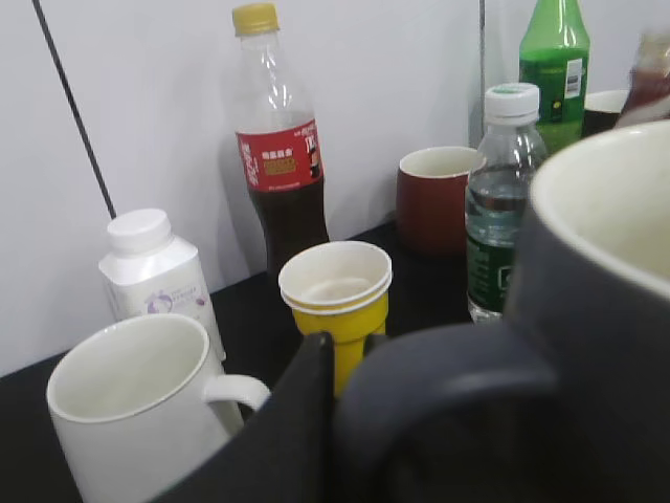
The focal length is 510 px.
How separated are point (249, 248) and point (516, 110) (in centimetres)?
26.4

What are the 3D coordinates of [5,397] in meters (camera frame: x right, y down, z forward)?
(-0.235, 0.116, 0.370)

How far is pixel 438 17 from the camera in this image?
0.51 m

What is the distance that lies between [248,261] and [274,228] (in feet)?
0.31

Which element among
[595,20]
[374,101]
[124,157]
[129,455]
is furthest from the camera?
[595,20]

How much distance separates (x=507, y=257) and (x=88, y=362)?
0.25 metres

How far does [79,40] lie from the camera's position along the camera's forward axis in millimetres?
358

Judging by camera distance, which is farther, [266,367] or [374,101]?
[374,101]

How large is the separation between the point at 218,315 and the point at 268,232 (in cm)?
8.8

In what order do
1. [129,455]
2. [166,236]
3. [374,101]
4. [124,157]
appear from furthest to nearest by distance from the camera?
[374,101] → [124,157] → [166,236] → [129,455]

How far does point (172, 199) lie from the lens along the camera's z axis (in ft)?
1.39

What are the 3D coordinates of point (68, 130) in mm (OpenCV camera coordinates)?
(-190, -74, 371)

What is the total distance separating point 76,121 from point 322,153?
0.21 meters

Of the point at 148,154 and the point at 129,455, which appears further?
the point at 148,154

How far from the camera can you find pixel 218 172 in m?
0.43

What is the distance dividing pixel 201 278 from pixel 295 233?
0.08 m

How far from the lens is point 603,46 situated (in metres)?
0.64

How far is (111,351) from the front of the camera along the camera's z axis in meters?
0.29

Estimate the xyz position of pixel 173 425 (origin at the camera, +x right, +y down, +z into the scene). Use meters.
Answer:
(-0.074, 0.087, 0.236)

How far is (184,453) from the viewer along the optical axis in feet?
0.80

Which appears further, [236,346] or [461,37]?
[461,37]

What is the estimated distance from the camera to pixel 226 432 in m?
0.26

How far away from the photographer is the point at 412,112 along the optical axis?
0.53 m
